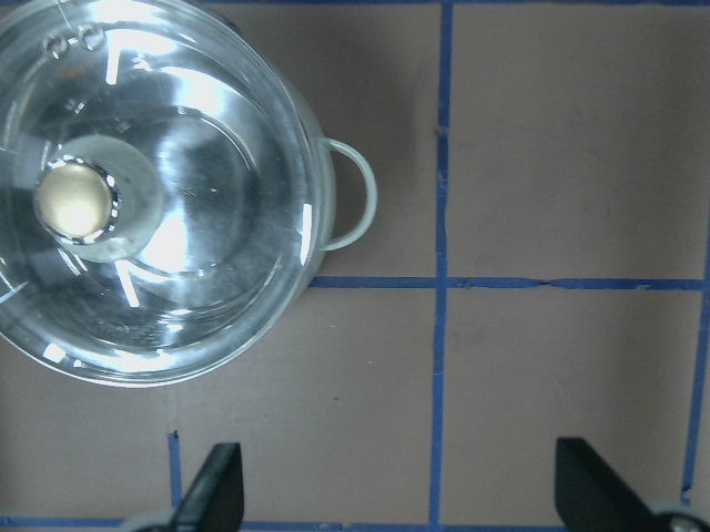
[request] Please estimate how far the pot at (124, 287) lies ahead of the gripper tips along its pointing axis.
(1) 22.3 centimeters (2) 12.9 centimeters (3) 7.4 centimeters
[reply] (1) 22.3 centimeters
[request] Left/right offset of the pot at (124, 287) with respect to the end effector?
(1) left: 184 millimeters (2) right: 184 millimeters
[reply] (1) left: 184 millimeters
